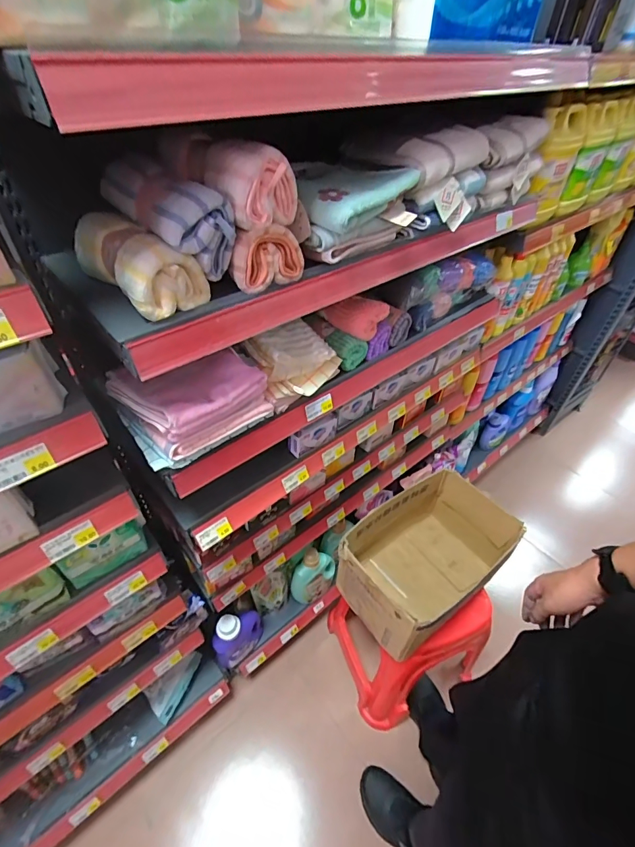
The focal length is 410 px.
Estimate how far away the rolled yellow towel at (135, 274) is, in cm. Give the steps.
Endpoints: (76, 226), (208, 301)
Physical size ≈ 18.0 cm
Size in the image = sqrt((208 - 76)^2 + (301 - 226)^2) = 152 px
Depth = focal length * physical size / size in the image = 410 * 18.0 / 152 = 48.6 cm
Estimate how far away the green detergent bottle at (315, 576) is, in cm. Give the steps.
Endpoints: (328, 554), (297, 603)
Physical size ≈ 17.1 cm
Size in the image = sqrt((328 - 297)^2 + (603 - 554)^2) = 58 px
Depth = focal length * physical size / size in the image = 410 * 17.1 / 58 = 120.9 cm
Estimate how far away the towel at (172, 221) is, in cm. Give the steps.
Endpoints: (106, 166), (230, 262)
Physical size ≈ 18.3 cm
Size in the image = sqrt((230 - 106)^2 + (262 - 166)^2) = 157 px
Depth = focal length * physical size / size in the image = 410 * 18.3 / 157 = 47.8 cm
